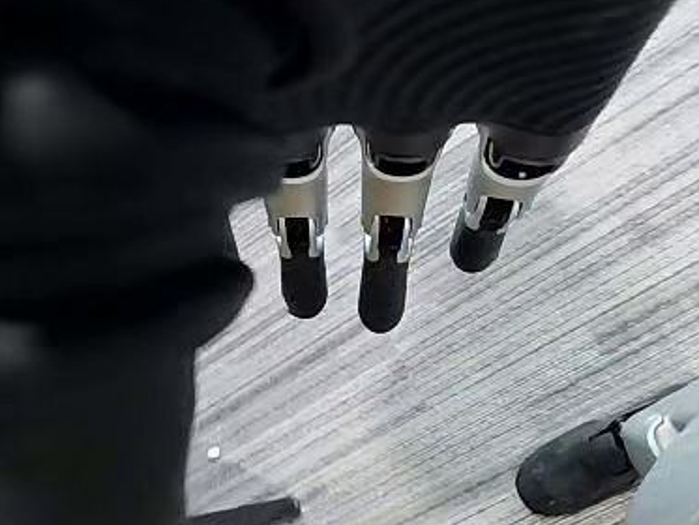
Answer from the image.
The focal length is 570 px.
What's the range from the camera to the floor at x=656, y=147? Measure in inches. Around 20.4 inches.
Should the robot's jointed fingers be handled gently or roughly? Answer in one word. Gently
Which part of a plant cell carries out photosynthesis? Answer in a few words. The chloroplast
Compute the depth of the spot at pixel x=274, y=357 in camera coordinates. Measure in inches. Roughly 23.7 inches from the viewpoint.
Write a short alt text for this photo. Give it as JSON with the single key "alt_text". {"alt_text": "Robot fingers with black tips seen from above a grey streaked surface"}
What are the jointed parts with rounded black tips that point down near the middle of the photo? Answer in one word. Fingers
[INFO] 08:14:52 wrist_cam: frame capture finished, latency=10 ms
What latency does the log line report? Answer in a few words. 10 ms
